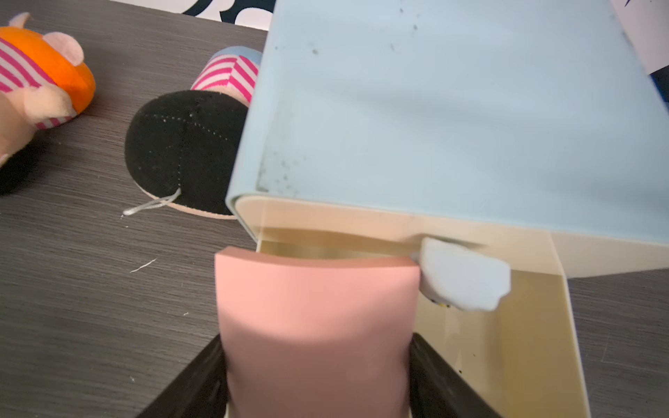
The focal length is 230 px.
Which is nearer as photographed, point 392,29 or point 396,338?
point 396,338

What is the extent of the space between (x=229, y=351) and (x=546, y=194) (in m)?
0.121

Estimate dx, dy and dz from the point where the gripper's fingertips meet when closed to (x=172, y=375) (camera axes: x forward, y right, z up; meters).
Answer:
(0.098, -0.125, -0.076)

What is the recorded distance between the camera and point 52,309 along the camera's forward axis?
8.14 inches

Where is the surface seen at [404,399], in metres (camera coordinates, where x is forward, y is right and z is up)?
(0.081, 0.028, -0.061)

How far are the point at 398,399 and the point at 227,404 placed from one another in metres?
0.059

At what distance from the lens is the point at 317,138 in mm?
83

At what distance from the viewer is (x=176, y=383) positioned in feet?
0.231

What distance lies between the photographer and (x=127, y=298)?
0.212 metres

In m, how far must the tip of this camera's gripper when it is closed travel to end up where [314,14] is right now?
0.131

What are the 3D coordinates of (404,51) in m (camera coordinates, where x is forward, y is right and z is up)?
(0.098, 0.034, 0.062)

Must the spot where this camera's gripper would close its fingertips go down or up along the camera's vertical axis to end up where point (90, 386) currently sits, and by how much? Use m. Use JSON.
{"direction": "down", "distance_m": 0.082}

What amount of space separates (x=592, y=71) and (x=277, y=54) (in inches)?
5.16

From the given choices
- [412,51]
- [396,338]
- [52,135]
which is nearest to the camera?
[396,338]

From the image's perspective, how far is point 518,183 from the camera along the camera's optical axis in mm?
83

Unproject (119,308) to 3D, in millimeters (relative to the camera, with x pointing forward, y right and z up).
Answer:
(209, -182, -82)

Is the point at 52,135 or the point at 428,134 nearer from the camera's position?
the point at 428,134

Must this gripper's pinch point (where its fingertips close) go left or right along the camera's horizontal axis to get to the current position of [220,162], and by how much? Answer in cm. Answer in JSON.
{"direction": "left", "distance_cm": 6.9}

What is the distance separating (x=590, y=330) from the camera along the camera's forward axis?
0.217m

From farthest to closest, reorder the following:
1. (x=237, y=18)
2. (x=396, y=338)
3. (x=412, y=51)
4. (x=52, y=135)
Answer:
(x=237, y=18) → (x=52, y=135) → (x=412, y=51) → (x=396, y=338)

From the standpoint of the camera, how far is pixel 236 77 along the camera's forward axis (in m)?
0.201

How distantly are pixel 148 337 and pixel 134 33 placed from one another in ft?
1.268

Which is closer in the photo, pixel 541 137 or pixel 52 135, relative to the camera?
pixel 541 137

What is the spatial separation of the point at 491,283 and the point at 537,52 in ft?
0.314

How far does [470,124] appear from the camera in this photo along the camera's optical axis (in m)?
0.089

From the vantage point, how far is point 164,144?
159mm

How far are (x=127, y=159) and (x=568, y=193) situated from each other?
9.49 inches
